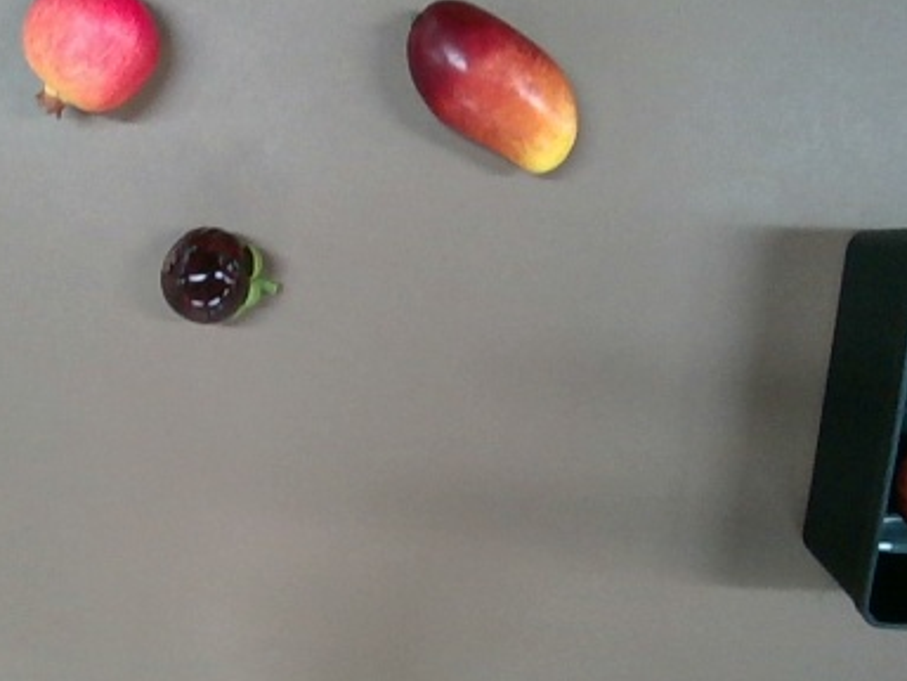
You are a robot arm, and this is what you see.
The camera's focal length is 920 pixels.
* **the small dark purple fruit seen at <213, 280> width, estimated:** 2.5 in
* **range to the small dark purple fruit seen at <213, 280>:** 22.7 in
